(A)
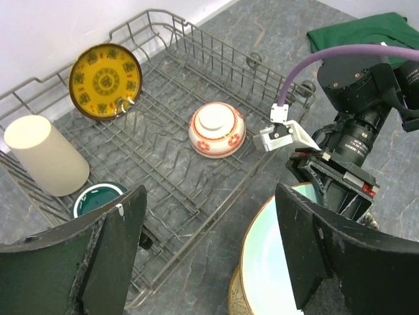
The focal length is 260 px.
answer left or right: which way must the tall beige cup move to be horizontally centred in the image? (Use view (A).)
right

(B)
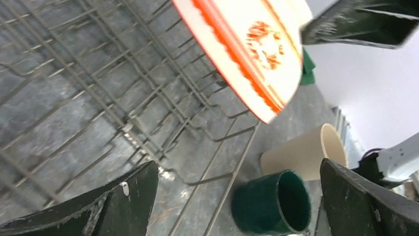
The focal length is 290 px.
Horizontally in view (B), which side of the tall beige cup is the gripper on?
left

